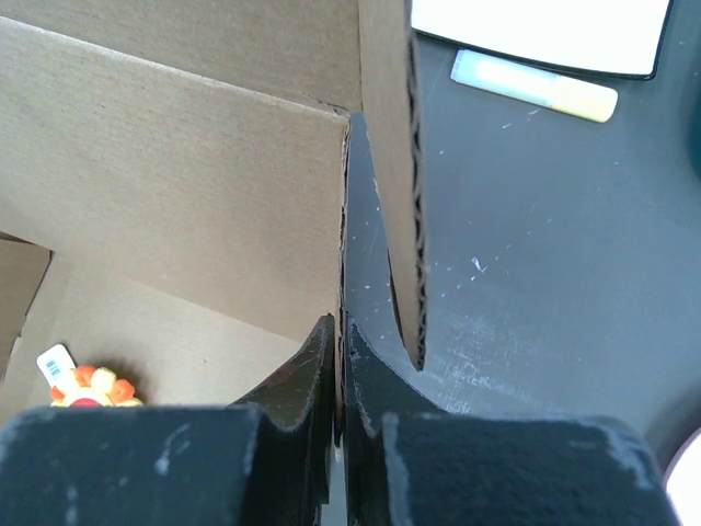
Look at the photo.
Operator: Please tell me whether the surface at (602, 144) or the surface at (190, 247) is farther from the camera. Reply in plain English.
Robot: Of the surface at (602, 144) and the surface at (190, 247), the more remote from the camera is the surface at (602, 144).
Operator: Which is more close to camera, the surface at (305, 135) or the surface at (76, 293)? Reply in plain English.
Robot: Out of the surface at (305, 135) and the surface at (76, 293), closest to the camera is the surface at (305, 135).
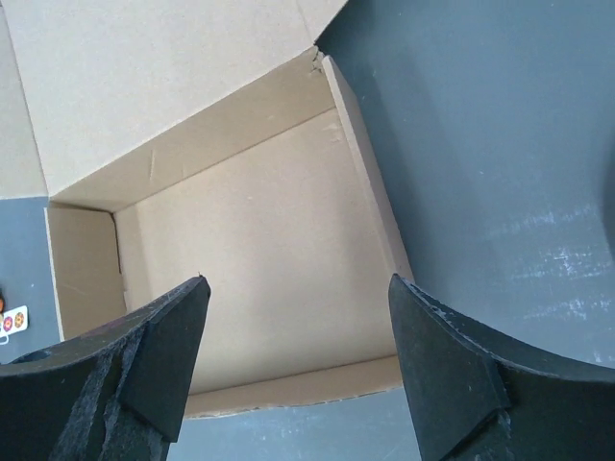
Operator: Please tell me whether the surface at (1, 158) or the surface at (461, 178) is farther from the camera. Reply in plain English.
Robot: Of the surface at (1, 158) and the surface at (461, 178), the more remote from the camera is the surface at (1, 158).
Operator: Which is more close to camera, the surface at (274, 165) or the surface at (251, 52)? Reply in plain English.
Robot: Out of the surface at (274, 165) and the surface at (251, 52), closest to the camera is the surface at (251, 52).
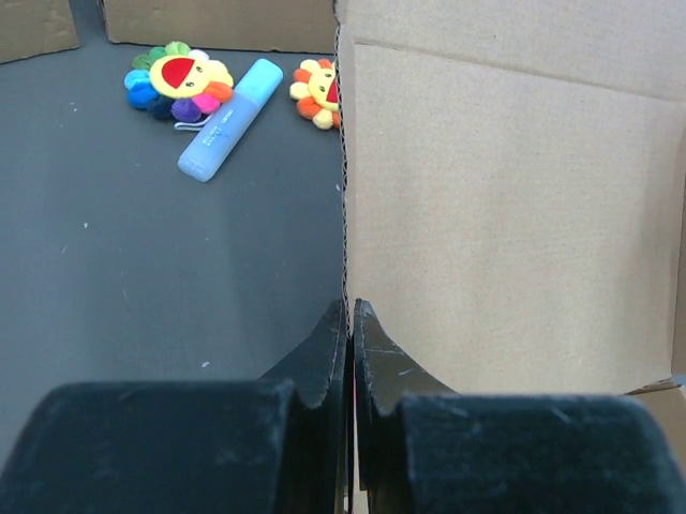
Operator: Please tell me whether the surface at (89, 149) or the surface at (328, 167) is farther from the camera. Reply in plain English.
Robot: Of the surface at (89, 149) and the surface at (328, 167), the more remote from the camera is the surface at (328, 167).
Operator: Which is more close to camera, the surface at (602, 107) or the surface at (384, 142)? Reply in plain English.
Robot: Out of the surface at (602, 107) and the surface at (384, 142), closest to the camera is the surface at (384, 142).
